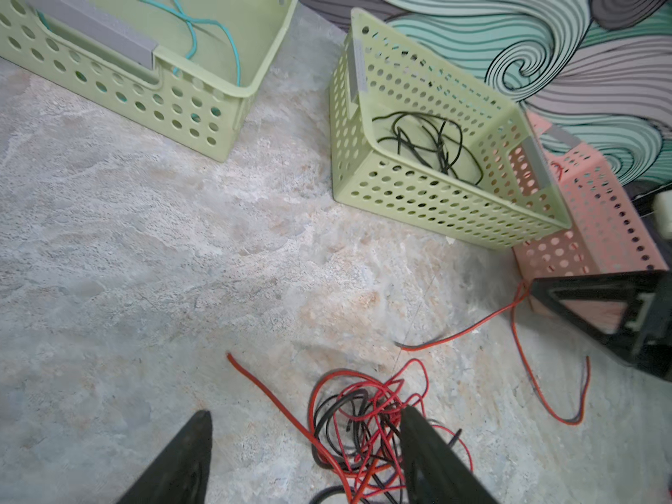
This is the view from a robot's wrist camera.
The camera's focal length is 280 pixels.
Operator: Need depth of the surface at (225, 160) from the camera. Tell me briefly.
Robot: About 25.8 cm from the camera.
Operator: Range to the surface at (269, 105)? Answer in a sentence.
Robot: It's about 32.0 cm away.
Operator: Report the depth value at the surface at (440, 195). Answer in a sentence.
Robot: The surface at (440, 195) sits about 30.2 cm away.
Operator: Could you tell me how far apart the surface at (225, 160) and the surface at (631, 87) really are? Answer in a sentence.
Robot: My estimate is 73.2 cm.
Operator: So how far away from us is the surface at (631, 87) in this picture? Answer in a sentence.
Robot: The camera is 57.6 cm from the surface at (631, 87).
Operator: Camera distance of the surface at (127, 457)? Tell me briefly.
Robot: Approximately 14.9 cm.
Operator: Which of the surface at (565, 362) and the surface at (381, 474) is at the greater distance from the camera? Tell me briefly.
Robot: The surface at (565, 362), I'd say.
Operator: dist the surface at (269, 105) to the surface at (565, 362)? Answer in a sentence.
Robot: My estimate is 47.7 cm.
